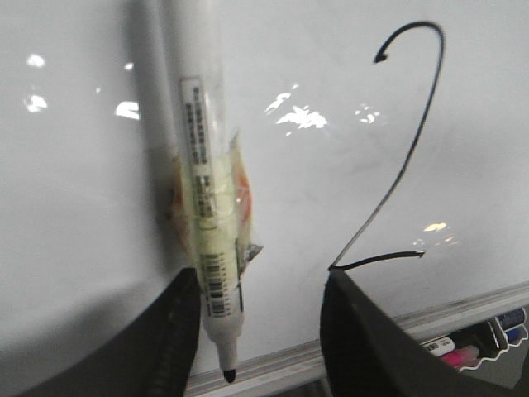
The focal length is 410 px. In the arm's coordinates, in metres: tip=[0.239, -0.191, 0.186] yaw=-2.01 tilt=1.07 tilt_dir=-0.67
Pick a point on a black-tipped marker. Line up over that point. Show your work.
Black-tipped marker: at (228, 374)
Where the gripper would land: (230, 326)
Error right in the image ≈ 0.015 m
Error up in the image ≈ -0.005 m
Image right, in the arm's axes = (cos(yaw), sin(yaw)) = (cos(-2.01), sin(-2.01)) = (-0.425, -0.905)
Image up, in the arm's axes = (-sin(yaw), cos(yaw)) = (0.905, -0.425)
Move = error right × image right + error up × image up = 0.015 × (-0.425, -0.905) + (-0.005) × (0.905, -0.425) = (-0.011, -0.011) m
Target = tip + move = (0.239, -0.191) + (-0.011, -0.011) = (0.228, -0.202) m
Distance to move = √((-0.011)² + (-0.011)²) = 0.016 m
Lined up to begin with (within 0.02 m)? 0.016 < 0.02, so yes
